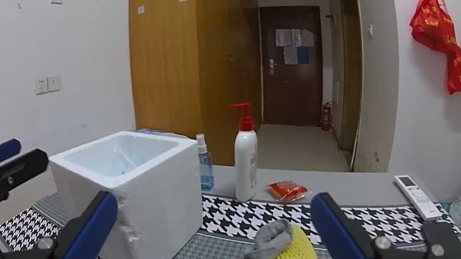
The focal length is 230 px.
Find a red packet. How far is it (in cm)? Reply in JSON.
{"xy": [287, 190], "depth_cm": 44.8}
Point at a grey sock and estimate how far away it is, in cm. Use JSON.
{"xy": [264, 243], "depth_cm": 28.3}
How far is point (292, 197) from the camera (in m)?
0.434
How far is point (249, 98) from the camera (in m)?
3.064
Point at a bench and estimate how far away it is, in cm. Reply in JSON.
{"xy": [345, 183], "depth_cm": 48.5}
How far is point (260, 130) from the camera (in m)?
3.661
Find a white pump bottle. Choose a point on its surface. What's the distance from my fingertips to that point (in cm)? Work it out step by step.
Where the fingertips would meet: pixel (215, 190), depth ≈ 12.9 cm
White pump bottle: pixel (246, 160), depth ≈ 44.0 cm
Ahead = object depth - fingertip depth = 44.0 - 12.9 = 31.1 cm
Right of the fingertips ≈ 6.2 cm
Down from the fingertips ≈ 2.9 cm
Straight-line distance = √(ahead² + right² + down²) = √(31.1² + 6.2² + 2.9²) = 31.8 cm
